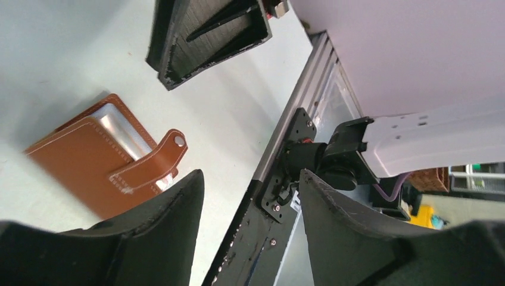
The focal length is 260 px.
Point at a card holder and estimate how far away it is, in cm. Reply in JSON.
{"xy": [79, 154], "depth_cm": 18.7}
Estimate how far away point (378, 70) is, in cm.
58.9
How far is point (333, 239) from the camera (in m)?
0.09
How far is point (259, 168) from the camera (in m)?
0.39
